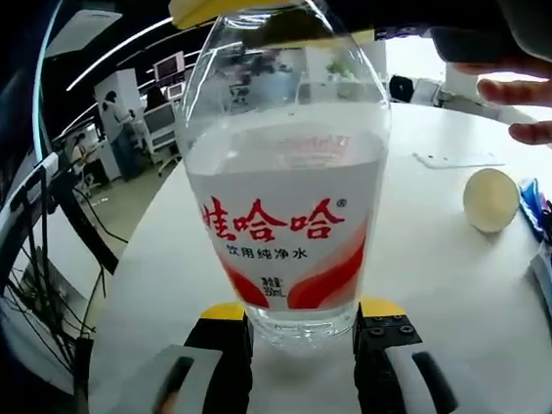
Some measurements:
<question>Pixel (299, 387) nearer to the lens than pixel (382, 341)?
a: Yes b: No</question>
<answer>b</answer>
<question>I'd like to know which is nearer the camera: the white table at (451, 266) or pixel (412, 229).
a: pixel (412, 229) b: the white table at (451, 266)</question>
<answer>b</answer>
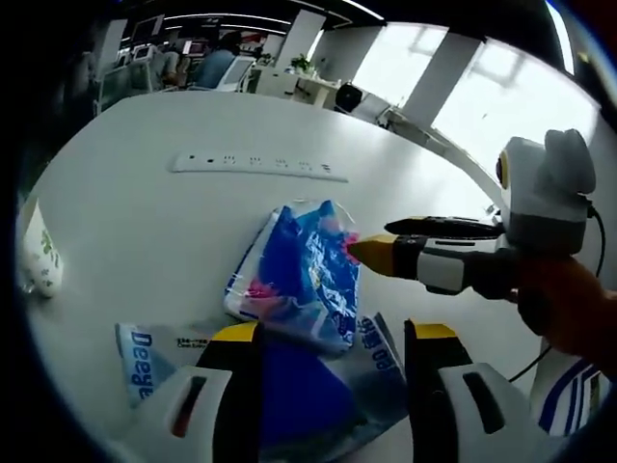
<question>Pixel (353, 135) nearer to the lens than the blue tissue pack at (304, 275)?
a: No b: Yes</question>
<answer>a</answer>
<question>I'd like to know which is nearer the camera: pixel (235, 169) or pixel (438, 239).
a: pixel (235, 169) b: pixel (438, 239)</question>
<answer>b</answer>
